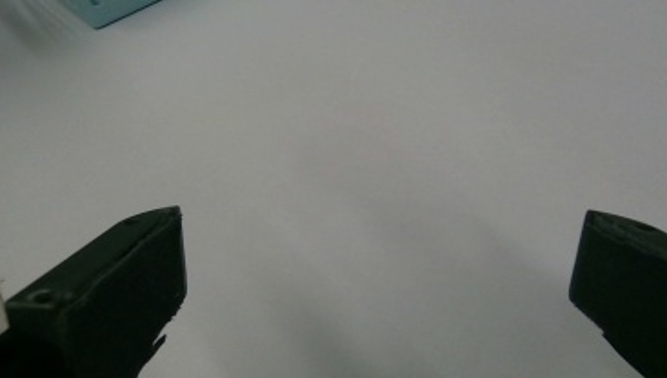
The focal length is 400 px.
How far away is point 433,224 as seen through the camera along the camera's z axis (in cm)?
18.0

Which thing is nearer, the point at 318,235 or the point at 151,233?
the point at 151,233

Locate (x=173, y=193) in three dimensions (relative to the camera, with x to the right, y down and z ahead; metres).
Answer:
(-0.087, 0.003, 0.215)

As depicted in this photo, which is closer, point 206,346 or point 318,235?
point 206,346

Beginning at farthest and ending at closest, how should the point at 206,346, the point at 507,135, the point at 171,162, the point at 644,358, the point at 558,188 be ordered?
the point at 171,162
the point at 507,135
the point at 558,188
the point at 206,346
the point at 644,358

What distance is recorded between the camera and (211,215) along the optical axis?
20.2 cm

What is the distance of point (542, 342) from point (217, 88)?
0.24m

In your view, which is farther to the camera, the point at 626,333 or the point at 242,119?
the point at 242,119

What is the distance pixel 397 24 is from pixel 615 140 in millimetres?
166

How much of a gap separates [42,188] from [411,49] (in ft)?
0.81

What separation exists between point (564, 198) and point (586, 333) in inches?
2.45

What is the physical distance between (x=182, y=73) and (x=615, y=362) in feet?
0.97

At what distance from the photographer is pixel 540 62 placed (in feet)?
0.79

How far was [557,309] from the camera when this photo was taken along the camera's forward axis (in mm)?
148

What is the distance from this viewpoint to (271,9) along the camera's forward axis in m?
0.33

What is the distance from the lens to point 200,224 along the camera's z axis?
20.0cm

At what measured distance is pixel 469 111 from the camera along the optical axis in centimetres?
22.3

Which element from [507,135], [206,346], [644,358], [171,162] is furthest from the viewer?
[171,162]

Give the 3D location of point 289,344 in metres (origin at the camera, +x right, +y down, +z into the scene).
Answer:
(-0.017, 0.061, 0.156)

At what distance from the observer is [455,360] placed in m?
0.14

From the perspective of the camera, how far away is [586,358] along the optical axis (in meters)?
0.14

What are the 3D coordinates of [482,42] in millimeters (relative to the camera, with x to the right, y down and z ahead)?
(100, -98, 263)

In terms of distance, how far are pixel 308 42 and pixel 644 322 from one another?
0.882 ft
